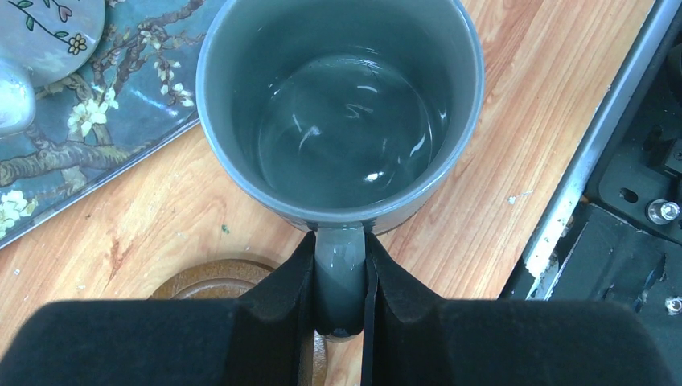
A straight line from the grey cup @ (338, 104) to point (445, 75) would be 0.050 metres long.
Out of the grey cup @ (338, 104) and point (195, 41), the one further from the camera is point (195, 41).
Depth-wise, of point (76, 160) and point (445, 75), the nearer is point (445, 75).
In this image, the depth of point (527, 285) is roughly 0.194 metres.
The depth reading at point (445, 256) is 0.195 metres.
